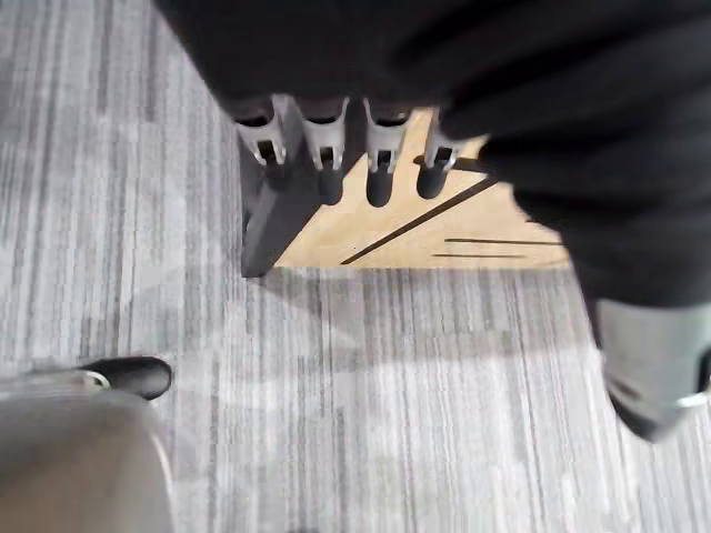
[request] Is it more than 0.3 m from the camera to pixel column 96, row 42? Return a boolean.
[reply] True
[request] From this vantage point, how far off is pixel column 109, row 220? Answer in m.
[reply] About 0.551 m.
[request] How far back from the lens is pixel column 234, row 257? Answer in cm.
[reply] 61.9 cm.
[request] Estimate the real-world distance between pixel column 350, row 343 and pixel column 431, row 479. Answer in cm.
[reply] I'd say 33.0 cm.
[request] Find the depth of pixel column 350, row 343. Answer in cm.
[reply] I'd estimate 68.4 cm.
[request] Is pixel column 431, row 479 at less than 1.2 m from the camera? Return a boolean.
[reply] True
